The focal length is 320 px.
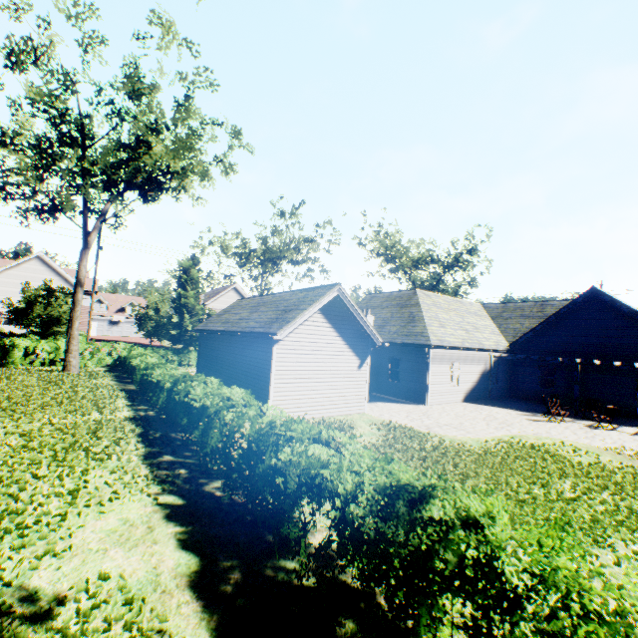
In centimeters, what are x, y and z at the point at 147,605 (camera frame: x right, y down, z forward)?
(-199, 332, 369)

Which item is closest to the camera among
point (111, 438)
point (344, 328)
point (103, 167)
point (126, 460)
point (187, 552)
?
point (187, 552)

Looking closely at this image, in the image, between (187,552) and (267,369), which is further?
(267,369)

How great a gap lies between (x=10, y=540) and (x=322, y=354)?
413 inches

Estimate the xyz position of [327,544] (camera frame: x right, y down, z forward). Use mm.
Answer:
(102, 2726, 3852)

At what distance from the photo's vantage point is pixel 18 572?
3.77m

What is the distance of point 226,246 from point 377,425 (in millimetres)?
27162

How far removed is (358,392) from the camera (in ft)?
49.1

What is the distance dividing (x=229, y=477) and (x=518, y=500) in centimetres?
639

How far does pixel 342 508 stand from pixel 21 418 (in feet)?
33.2

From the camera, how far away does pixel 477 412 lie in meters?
17.2

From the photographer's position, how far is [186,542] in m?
4.86

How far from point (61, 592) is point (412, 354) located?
17752mm

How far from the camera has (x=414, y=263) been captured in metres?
44.5

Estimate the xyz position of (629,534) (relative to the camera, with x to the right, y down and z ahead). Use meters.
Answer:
(5.91, 4.11, 6.07)

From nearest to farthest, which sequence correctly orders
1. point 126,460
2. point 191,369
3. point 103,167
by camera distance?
1. point 126,460
2. point 103,167
3. point 191,369

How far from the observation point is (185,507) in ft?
19.0

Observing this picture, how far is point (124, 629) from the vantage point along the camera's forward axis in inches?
131

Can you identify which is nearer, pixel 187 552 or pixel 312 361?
pixel 187 552

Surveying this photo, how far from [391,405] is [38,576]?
51.1 ft

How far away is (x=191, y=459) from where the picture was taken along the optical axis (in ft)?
26.6

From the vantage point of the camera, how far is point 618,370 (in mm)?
19125

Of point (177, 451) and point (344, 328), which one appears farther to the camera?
point (344, 328)
